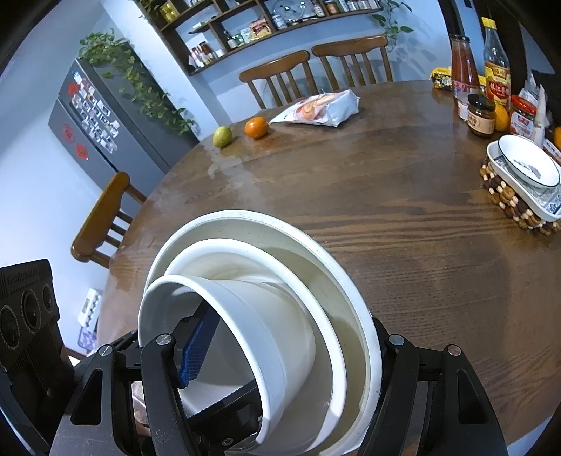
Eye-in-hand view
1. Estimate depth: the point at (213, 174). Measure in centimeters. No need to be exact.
48 cm.
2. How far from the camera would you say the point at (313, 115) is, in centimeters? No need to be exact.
38 cm.
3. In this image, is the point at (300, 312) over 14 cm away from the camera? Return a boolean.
False
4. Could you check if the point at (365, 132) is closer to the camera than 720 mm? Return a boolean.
True
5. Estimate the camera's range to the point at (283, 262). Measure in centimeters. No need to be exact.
9 cm.
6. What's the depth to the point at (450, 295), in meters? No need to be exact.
0.15 m.
